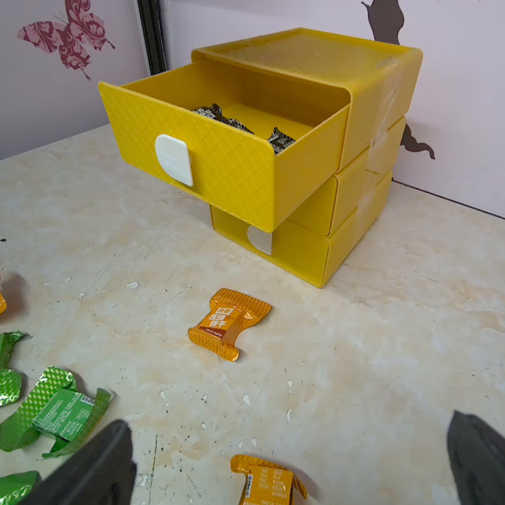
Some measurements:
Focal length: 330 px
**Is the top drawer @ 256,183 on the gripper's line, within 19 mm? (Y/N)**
N

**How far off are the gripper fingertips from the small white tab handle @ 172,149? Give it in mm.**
218 mm

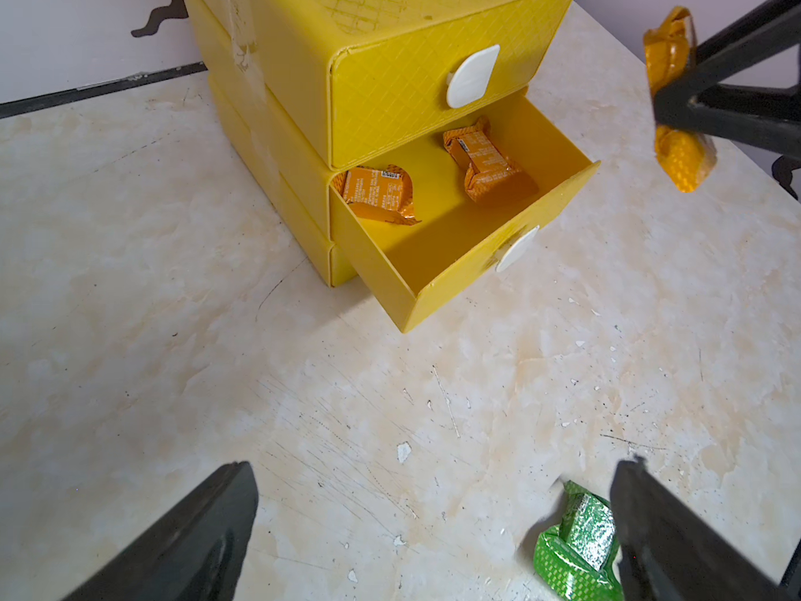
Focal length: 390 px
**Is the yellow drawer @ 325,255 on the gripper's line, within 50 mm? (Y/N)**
N

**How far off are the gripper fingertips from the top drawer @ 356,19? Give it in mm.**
181 mm

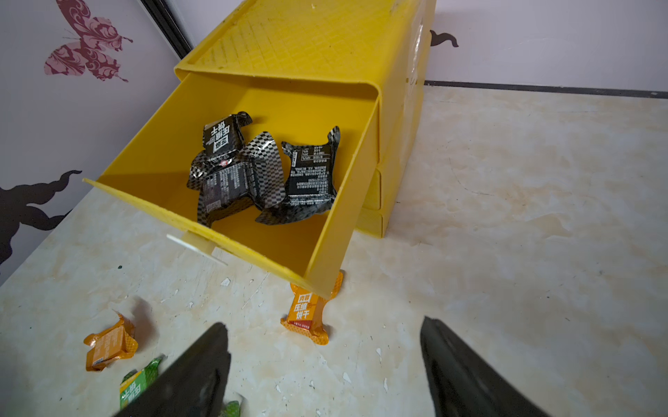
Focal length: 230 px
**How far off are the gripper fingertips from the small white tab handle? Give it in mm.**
98 mm

